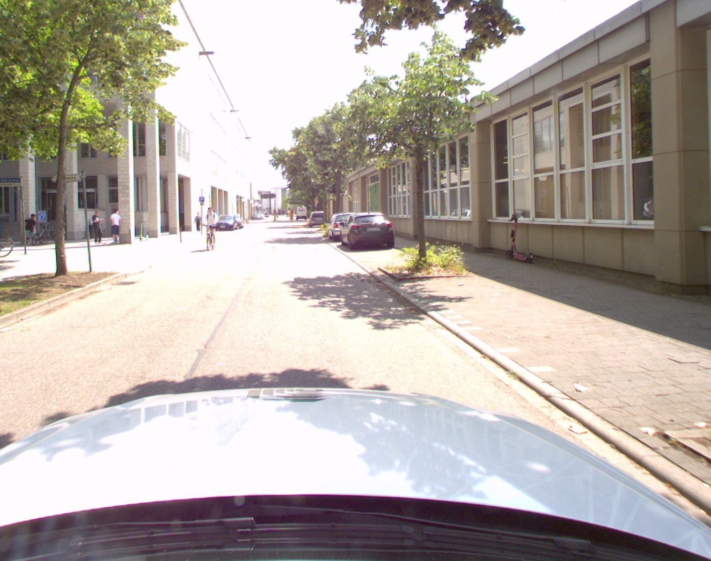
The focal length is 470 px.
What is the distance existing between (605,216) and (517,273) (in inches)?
84.6

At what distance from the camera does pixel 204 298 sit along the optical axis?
326 inches

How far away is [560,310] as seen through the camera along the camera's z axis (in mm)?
7328

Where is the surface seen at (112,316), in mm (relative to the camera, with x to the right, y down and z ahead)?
(-3801, 581, 6876)

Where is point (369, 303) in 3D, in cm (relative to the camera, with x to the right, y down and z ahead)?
(17, 36, 814)

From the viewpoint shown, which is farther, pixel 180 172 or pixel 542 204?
pixel 180 172

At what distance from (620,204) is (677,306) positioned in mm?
3582

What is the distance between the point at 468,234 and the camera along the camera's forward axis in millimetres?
17527

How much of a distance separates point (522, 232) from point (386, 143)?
518cm

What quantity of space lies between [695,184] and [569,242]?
11.9 feet

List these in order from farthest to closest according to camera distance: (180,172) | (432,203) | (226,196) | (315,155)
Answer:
(226,196) > (180,172) > (315,155) > (432,203)

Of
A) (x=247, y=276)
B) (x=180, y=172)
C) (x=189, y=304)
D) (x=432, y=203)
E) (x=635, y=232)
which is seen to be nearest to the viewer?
(x=189, y=304)

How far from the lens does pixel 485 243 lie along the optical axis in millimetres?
15772

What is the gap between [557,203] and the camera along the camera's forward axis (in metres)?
12.2

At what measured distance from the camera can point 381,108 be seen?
996 cm

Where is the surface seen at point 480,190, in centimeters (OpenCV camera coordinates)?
(387, -291, 1552)

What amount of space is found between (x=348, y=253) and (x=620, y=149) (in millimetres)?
8907

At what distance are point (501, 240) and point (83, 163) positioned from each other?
31.3 metres

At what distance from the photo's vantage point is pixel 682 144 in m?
21.0

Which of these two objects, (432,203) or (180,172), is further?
(180,172)

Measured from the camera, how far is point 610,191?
10.6 meters

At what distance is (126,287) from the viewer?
392 inches

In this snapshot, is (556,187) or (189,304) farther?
(556,187)
